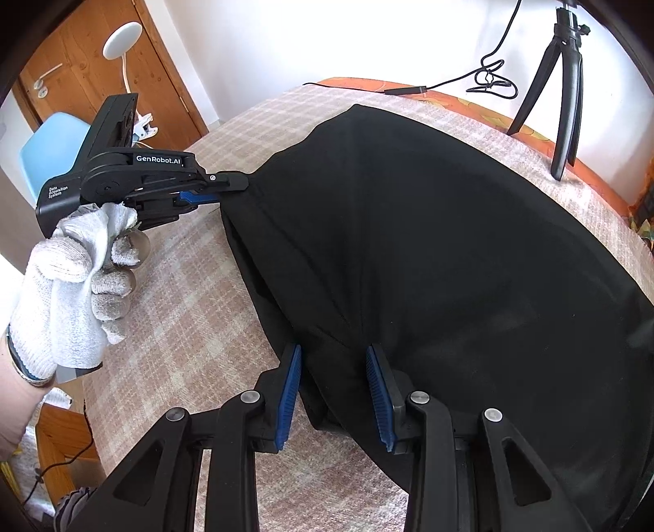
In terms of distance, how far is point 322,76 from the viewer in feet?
1.545

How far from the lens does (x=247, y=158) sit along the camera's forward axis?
0.854 feet

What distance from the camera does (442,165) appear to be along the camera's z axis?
17.9 centimetres

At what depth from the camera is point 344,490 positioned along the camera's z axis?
9.2cm

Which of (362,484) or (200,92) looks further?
(200,92)

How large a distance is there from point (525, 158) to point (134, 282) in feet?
1.214

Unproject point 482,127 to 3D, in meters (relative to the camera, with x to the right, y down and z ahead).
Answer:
(0.181, -0.183, 0.214)

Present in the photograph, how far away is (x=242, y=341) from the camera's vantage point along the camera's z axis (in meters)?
0.144

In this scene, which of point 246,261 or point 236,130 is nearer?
point 246,261

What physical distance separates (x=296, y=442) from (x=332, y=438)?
0.019m

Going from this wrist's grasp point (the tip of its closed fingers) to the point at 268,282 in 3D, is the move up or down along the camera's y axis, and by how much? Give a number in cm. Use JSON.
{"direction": "up", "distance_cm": 3.7}

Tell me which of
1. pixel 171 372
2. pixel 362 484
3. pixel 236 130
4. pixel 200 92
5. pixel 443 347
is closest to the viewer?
pixel 362 484

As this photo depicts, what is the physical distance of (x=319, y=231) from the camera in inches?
6.60

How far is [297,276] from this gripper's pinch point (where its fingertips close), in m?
0.052

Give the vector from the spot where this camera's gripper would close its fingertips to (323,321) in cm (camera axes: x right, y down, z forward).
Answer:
(-0.4, -1.6, 0.7)

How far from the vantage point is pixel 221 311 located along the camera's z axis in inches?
6.14

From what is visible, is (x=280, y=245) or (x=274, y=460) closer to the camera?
(x=274, y=460)

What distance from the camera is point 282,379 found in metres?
0.089

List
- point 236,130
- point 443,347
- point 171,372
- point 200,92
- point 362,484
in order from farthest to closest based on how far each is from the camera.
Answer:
point 200,92
point 236,130
point 171,372
point 443,347
point 362,484

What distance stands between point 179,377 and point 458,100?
18.93 inches

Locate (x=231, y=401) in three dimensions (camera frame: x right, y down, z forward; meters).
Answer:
(-0.032, 0.039, 0.072)

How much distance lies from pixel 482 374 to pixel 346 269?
0.099 m

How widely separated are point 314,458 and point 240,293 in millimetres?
111

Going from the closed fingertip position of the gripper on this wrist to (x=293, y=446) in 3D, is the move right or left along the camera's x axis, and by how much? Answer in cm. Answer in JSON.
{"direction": "left", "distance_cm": 1.9}

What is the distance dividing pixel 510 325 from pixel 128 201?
0.844 feet

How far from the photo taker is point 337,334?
0.132m

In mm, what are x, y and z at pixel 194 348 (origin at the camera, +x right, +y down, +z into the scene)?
(-90, 44, 148)
